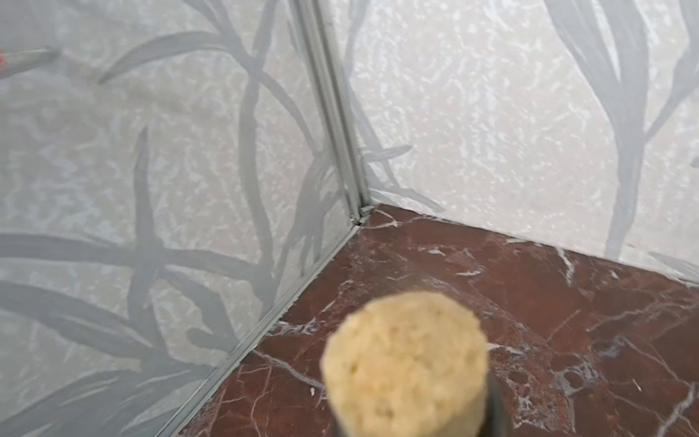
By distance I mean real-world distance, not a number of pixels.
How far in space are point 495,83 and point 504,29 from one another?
0.185ft

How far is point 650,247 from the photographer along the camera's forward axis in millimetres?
461

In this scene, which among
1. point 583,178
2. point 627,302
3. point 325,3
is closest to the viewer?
point 627,302

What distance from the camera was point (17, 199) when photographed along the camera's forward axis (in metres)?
0.397

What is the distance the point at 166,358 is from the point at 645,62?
577 millimetres

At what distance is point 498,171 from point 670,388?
1.004 feet

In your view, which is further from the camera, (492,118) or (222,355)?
(222,355)

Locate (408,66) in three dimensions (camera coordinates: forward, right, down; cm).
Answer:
(54.1, 7.7, -17.5)

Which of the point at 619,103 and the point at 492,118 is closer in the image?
the point at 619,103

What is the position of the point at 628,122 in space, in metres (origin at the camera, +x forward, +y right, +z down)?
(0.414, 0.297, -0.098)

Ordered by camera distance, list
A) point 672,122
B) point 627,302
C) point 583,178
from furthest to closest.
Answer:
1. point 583,178
2. point 627,302
3. point 672,122

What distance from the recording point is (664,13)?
0.351 m

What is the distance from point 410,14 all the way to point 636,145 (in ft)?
0.949

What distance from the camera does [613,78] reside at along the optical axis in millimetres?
404

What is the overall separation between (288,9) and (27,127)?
0.290 metres

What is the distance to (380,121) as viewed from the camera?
2.014ft

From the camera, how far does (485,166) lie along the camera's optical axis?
549 mm

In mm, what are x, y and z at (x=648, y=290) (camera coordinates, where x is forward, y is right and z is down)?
(430, 344, 77)

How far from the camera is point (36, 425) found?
430mm

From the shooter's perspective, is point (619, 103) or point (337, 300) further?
point (337, 300)

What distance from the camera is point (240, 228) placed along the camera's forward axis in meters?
0.561

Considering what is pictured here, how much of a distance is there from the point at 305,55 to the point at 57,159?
29.0 centimetres

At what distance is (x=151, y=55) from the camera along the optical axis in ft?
1.488
